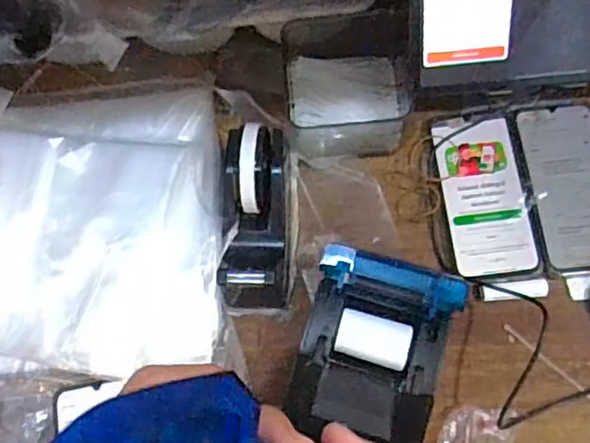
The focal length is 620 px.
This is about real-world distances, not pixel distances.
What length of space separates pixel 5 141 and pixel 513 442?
0.543 metres

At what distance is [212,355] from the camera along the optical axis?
55.0 centimetres

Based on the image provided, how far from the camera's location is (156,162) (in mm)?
579

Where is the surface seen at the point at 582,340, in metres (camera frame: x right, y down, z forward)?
(0.253, 0.104, 0.547)

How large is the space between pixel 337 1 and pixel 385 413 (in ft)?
1.239

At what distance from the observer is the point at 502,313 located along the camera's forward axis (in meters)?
0.559

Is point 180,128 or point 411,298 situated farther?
point 180,128

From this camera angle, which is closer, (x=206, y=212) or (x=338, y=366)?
(x=338, y=366)

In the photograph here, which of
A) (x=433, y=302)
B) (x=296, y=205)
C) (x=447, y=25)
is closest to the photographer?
(x=433, y=302)

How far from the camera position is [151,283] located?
0.549 metres

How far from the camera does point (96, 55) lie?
538 millimetres

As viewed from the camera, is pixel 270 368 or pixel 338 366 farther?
pixel 270 368

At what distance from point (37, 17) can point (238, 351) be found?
345 millimetres

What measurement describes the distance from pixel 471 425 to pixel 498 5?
1.173 feet

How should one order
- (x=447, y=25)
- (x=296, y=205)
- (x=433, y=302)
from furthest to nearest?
(x=296, y=205) → (x=447, y=25) → (x=433, y=302)

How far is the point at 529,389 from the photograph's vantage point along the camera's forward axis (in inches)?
20.97

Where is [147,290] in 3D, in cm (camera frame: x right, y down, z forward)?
(-13.0, 6.1, 54.7)

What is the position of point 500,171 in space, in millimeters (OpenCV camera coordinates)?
(196, -48, 593)

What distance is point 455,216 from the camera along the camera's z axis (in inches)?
23.04

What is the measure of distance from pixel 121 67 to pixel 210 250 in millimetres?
245

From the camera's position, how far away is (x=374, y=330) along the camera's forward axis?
503 mm

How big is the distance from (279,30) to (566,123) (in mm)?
291

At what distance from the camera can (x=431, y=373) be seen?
48.2cm
